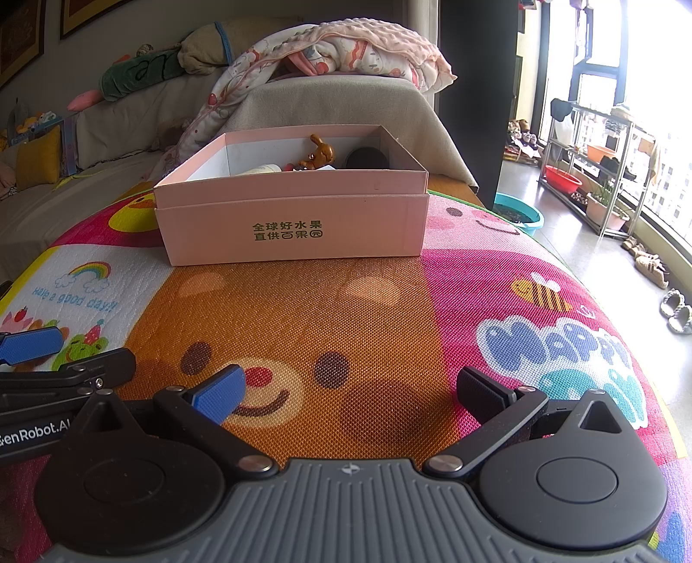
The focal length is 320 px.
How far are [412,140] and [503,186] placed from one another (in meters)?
2.012

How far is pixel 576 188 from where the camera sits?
195.6cm

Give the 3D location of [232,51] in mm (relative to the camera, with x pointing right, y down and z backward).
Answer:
(-391, -801, -798)

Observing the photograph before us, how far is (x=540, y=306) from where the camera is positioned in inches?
7.80

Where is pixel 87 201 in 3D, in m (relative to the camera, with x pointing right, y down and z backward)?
(-0.698, -0.243, -0.620)

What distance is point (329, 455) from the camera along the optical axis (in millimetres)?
126

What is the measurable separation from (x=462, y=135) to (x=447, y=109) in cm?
10.9

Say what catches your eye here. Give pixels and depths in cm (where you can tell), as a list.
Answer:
- metal rack (600, 173)
- pink cardboard box (294, 233): 22.5 cm
- brown figurine (319, 153): 35.0 cm

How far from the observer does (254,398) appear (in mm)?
147

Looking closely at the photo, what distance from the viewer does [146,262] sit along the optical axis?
0.242 m

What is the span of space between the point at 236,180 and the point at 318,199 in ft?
0.190

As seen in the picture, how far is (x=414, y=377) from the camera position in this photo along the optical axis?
15.9cm

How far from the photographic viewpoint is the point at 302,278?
0.731 ft

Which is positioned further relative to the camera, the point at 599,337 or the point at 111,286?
the point at 111,286

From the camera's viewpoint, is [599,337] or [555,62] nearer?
[599,337]

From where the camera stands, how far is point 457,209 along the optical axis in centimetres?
32.0

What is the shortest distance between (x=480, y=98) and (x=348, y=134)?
2.363 ft
